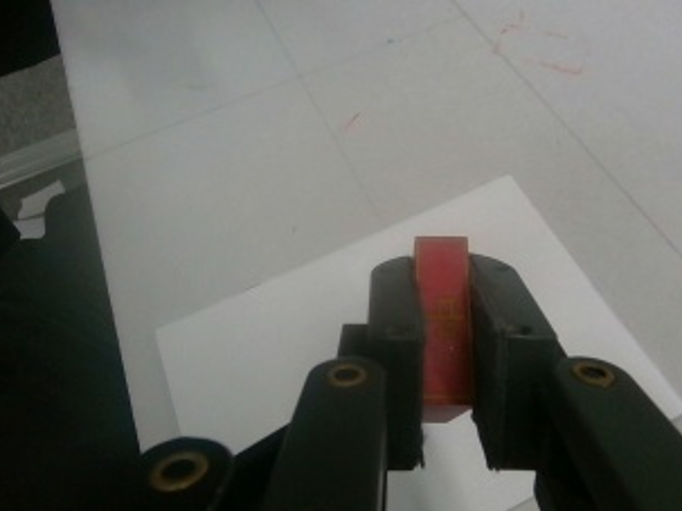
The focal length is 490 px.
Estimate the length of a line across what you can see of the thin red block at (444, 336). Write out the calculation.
Real size ~ 3.9 cm
Opposite edges: (441, 236), (447, 418)
Apparent size = sqrt((447 - 441)**2 + (418 - 236)**2) = 182 px
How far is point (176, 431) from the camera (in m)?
0.161
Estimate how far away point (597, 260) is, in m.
0.179
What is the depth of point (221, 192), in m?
0.206
